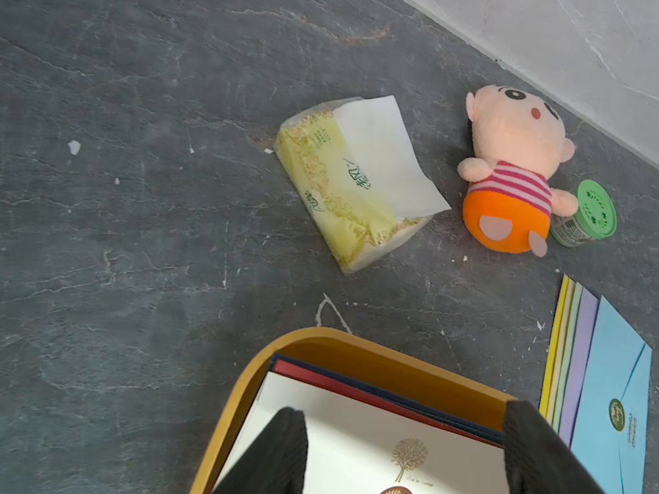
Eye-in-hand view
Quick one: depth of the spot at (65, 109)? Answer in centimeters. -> 30.9 centimeters.
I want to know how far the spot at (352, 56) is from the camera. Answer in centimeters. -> 40.7 centimeters.
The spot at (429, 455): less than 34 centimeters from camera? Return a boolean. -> True
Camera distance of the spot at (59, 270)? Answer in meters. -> 0.282 meters.
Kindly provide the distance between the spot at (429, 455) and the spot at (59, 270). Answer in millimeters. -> 259 millimeters.
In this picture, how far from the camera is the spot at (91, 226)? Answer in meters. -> 0.294 meters.
